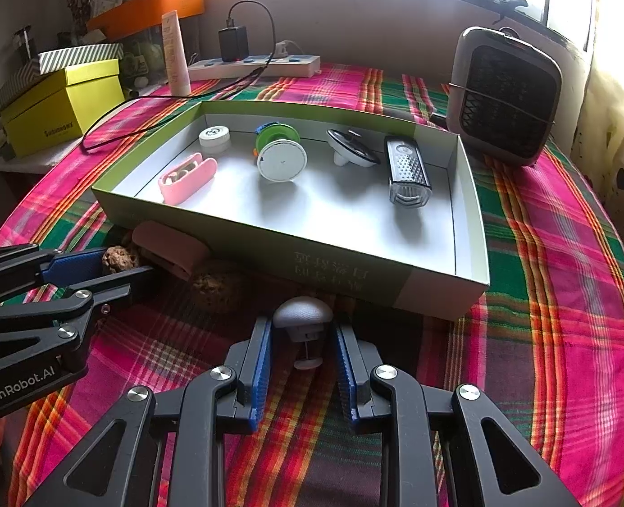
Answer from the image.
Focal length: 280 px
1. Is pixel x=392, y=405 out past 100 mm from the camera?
no
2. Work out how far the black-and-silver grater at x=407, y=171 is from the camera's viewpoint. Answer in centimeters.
16.6 cm
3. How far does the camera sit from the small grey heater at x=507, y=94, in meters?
0.179 m
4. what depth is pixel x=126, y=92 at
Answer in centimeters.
39.7 cm
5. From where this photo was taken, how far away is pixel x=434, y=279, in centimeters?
10.7 cm
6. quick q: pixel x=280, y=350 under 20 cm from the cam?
yes
